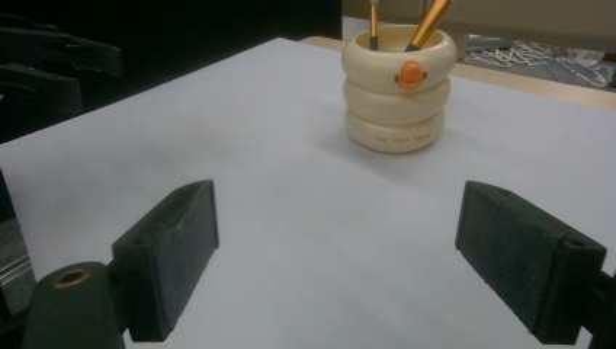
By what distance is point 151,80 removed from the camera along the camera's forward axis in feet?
1.77

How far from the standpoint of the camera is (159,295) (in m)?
0.07

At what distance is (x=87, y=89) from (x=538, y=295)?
0.59m

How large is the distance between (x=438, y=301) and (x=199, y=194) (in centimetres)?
17.3

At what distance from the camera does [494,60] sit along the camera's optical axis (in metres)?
2.02

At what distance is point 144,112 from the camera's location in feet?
1.44

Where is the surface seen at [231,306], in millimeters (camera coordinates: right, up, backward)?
(-50, -88, -210)

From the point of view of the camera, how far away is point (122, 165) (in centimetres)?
34.9

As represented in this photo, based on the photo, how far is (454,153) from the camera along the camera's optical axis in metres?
0.31

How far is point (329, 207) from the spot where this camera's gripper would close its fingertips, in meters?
0.16

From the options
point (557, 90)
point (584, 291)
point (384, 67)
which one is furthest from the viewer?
point (557, 90)

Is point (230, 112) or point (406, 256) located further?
point (230, 112)

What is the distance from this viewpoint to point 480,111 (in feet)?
1.18

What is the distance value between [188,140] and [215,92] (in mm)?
126

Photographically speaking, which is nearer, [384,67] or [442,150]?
[384,67]

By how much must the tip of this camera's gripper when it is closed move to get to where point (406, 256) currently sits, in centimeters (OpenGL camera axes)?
(6.1, -5.2, -11.2)

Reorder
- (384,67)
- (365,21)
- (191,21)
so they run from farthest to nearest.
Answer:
(365,21), (191,21), (384,67)

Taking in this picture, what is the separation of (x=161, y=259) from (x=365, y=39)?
0.30 metres

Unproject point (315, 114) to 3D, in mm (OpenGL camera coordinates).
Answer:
(11, 75, -395)

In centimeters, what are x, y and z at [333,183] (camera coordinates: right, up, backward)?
(2.4, -0.9, -29.2)

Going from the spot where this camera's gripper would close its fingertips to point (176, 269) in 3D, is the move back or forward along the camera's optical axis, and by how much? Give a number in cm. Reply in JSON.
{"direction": "back", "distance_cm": 4.0}

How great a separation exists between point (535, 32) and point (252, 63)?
1.42 m

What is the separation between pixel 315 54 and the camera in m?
0.55

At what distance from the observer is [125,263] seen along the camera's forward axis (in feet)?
0.21

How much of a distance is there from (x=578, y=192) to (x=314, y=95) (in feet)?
0.99

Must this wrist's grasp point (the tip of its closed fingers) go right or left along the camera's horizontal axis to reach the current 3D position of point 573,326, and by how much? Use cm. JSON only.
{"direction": "right", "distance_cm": 4.9}
